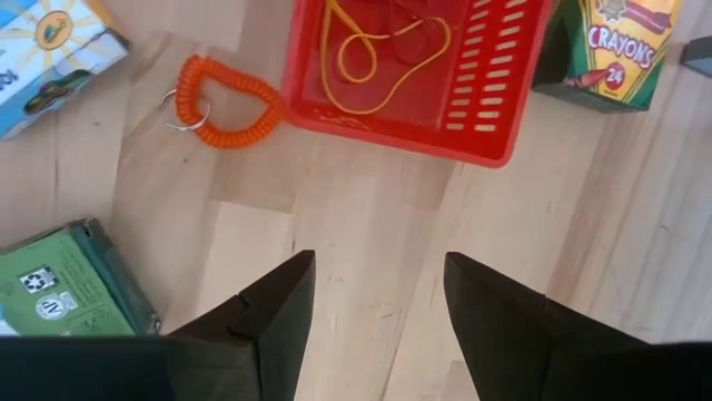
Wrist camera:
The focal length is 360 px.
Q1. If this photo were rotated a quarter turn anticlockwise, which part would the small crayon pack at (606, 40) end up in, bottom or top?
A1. top

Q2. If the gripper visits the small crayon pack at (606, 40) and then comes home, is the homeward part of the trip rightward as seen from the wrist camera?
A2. no

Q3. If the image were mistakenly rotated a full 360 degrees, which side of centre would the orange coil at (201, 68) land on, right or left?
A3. left

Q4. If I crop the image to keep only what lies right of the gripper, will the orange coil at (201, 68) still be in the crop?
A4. no

